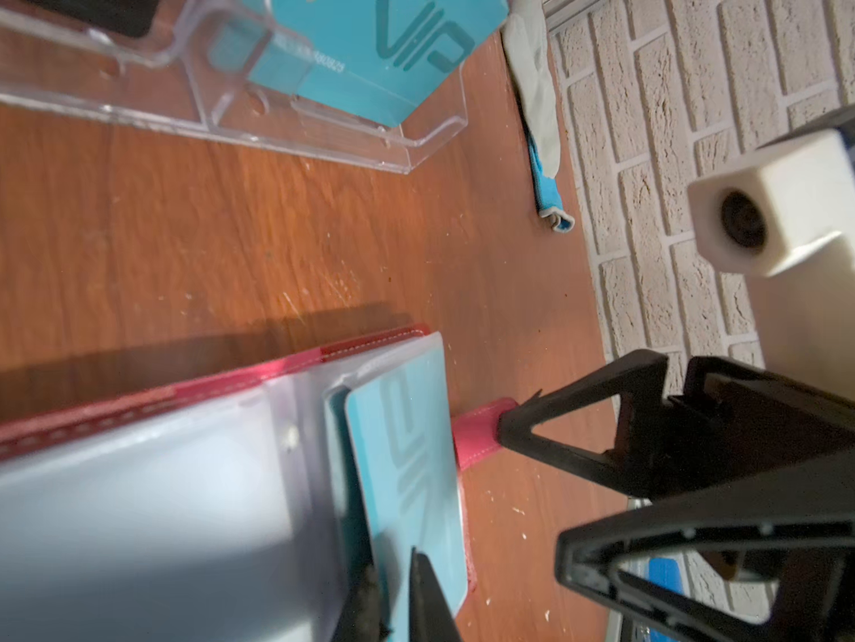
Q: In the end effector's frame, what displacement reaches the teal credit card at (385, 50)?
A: Left by 0.2 cm; up by 11.3 cm; forward by 8.3 cm.
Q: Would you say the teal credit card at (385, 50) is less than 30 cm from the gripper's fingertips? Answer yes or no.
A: Yes.
